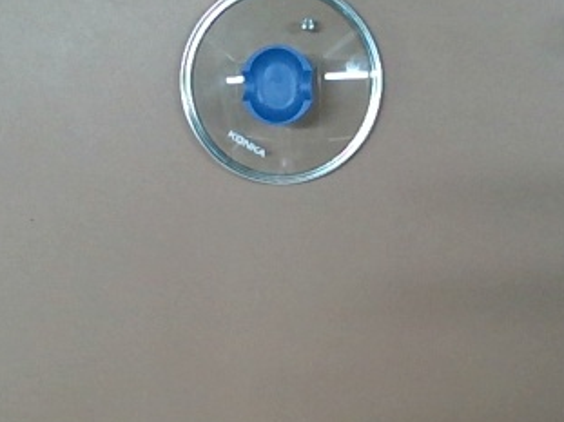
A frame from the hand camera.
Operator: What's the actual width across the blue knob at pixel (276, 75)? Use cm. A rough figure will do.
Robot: 5 centimeters.
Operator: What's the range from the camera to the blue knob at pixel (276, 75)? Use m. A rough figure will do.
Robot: 0.55 meters.
